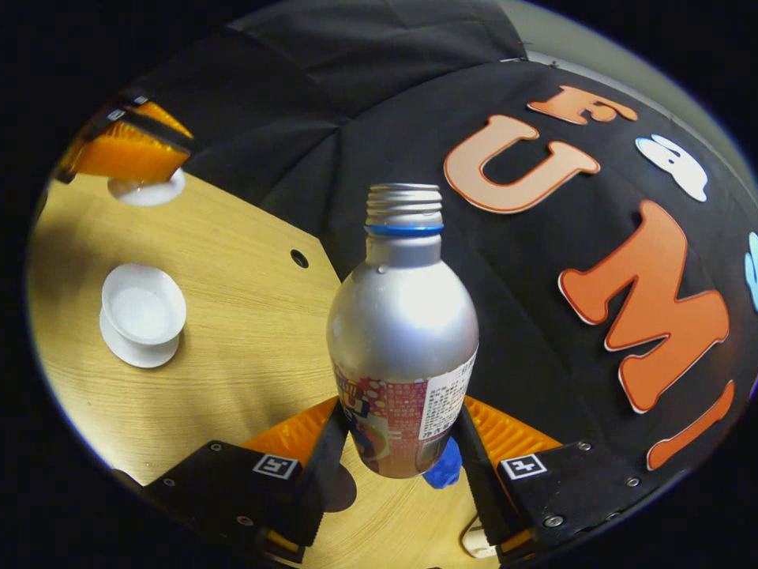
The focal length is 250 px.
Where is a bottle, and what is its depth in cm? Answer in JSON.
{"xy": [403, 324], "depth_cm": 7.5}
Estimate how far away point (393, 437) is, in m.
0.09
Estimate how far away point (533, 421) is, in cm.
35.0
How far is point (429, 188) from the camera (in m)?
0.07
